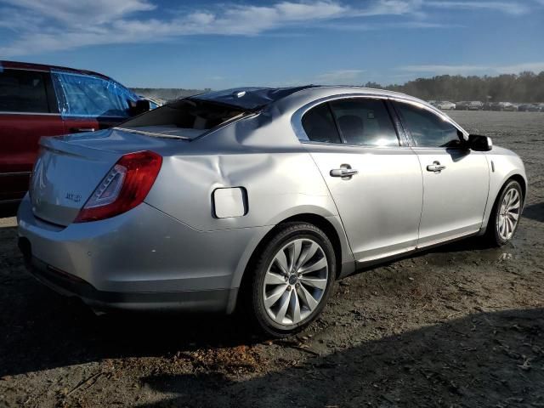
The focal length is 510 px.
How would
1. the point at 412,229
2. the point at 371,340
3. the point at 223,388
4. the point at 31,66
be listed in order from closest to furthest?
the point at 223,388, the point at 371,340, the point at 412,229, the point at 31,66

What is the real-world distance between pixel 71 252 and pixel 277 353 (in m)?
1.30

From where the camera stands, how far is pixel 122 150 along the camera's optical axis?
272cm

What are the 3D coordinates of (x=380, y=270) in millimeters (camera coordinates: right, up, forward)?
(948, -584, 4477)

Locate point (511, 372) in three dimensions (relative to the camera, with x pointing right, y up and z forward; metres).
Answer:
(1.31, -0.92, 2.80)

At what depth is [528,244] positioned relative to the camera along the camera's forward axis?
17.5ft

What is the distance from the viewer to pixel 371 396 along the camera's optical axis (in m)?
2.57

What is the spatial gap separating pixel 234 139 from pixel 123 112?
4149 millimetres

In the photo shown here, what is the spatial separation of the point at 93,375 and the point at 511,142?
16399 mm

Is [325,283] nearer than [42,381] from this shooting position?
No

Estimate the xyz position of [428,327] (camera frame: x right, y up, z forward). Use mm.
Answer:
(1027, -810, 3352)

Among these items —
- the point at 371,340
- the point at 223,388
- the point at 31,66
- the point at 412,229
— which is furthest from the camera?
the point at 31,66

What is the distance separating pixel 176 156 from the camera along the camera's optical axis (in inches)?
107

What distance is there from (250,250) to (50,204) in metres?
1.17

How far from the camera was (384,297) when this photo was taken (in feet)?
12.7

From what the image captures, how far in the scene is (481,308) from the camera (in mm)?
3676

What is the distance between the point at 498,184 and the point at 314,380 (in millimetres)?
3060

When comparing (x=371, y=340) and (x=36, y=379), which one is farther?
(x=371, y=340)

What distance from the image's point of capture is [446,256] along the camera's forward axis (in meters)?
4.92

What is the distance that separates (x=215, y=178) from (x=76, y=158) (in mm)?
812

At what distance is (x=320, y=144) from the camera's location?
3.37m

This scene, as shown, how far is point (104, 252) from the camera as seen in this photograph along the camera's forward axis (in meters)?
2.56

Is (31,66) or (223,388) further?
(31,66)
